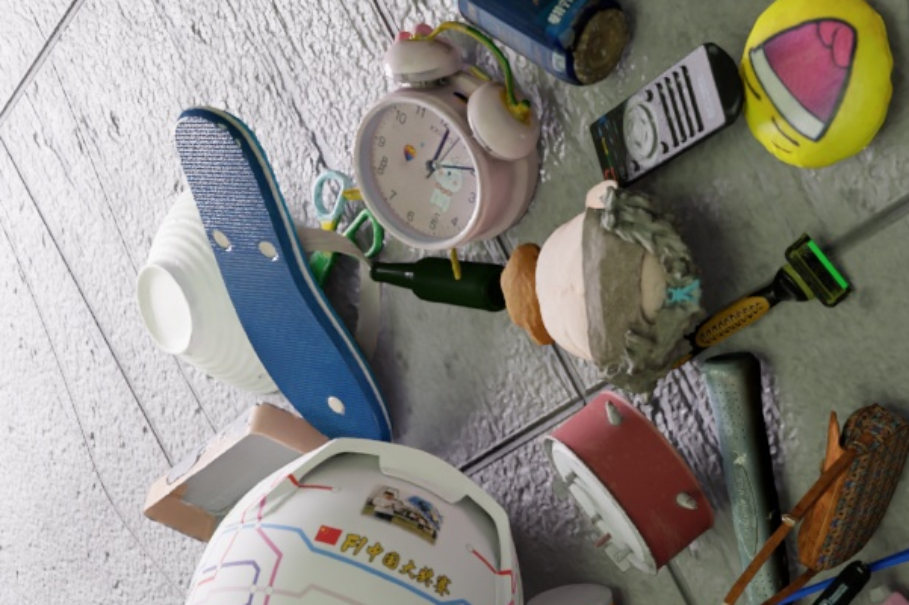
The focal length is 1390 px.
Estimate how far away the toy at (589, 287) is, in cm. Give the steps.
Edge pixels: (518, 247), (649, 390)
Actual span parallel to the image plane ~ 11.9 cm
Apparent span = sqrt((649 - 518)**2 + (390 - 247)**2) = 194 px
Depth = focal length * actual span / apparent span = 1390 * 11.9 / 194 = 85.3 cm
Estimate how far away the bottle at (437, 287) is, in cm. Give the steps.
Edge pixels: (369, 268), (502, 290)
Actual span parallel to the image plane ~ 9.4 cm
Apparent span = sqrt((502 - 369)**2 + (290 - 268)**2) = 135 px
Depth = focal length * actual span / apparent span = 1390 * 9.4 / 135 = 96.8 cm
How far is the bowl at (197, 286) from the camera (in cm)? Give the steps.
Edge pixels: (181, 192), (272, 395)
Actual span parallel to the image plane ~ 17.8 cm
Apparent span = sqrt((272 - 181)**2 + (395 - 192)**2) = 222 px
Depth = focal length * actual span / apparent span = 1390 * 17.8 / 222 = 111.5 cm
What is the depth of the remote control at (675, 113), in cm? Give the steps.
Edge pixels: (600, 166), (737, 67)
Actual span parallel to the image plane ~ 9.8 cm
Apparent span = sqrt((737 - 600)**2 + (166 - 67)**2) = 169 px
Depth = focal length * actual span / apparent span = 1390 * 9.8 / 169 = 80.6 cm
